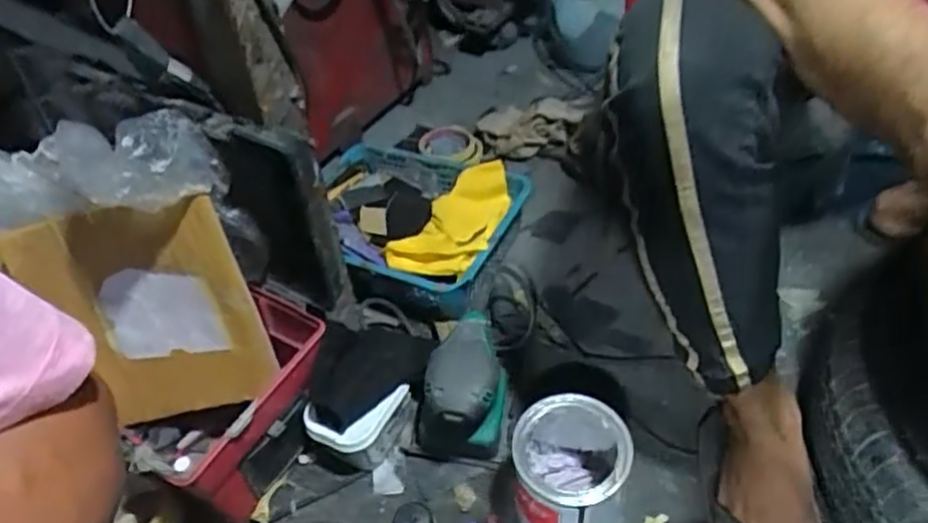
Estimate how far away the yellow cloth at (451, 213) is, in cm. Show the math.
Opposite edges: (391, 268), (502, 161)
Real size ~ 20.3 cm
Apparent size = sqrt((502 - 391)**2 + (268 - 161)**2) = 154 px
Focal length ~ 660 px
Depth = focal length * real size / apparent size = 660 * 20.3 / 154 = 87.0 cm
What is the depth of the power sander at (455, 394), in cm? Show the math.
Opposite edges: (471, 313), (455, 457)
Real size ~ 15.4 cm
Apparent size = sqrt((471 - 455)**2 + (457 - 313)**2) = 145 px
Depth = focal length * real size / apparent size = 660 * 15.4 / 145 = 70.1 cm
